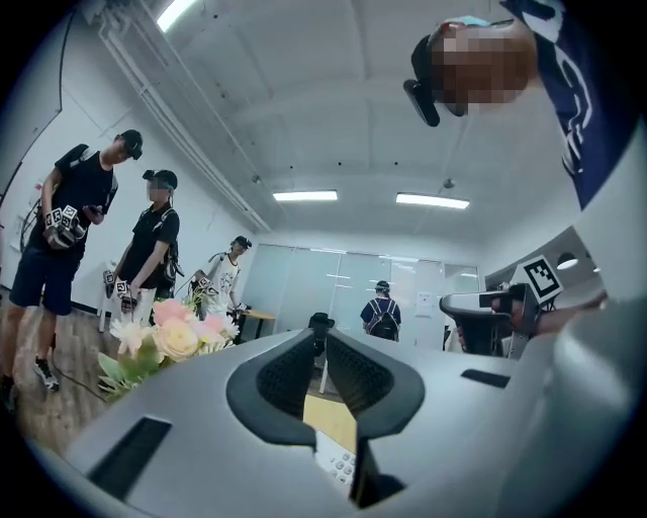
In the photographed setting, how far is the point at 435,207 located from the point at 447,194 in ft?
1.657

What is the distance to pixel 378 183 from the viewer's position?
10.570 feet

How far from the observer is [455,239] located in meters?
3.074

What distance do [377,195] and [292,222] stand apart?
7.869 ft

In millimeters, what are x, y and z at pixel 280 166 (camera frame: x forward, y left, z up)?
(3304, 1027, 2178)

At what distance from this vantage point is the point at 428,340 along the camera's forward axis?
2421mm

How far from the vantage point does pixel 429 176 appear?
2679 millimetres

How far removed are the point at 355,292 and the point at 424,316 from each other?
149.9cm

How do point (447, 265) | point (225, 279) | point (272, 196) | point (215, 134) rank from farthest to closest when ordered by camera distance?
1. point (272, 196)
2. point (447, 265)
3. point (215, 134)
4. point (225, 279)

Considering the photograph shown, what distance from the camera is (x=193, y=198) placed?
2.363 meters

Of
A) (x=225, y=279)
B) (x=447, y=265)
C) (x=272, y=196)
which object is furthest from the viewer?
(x=272, y=196)

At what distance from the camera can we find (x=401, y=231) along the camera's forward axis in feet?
11.394

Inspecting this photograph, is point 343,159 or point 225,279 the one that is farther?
point 343,159

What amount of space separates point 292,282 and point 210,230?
2184mm

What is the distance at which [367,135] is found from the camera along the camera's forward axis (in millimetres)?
2296

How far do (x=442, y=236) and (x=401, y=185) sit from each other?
1.594 m

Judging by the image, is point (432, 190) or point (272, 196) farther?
point (272, 196)

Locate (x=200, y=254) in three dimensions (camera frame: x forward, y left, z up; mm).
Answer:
(2659, 2524, 44)

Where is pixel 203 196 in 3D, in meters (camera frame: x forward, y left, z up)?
(2.576, 2.476, 1.243)

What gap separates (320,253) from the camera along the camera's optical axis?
143.65 inches

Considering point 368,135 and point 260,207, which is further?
point 260,207

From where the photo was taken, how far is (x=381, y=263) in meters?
3.248

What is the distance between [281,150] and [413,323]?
454.8 centimetres
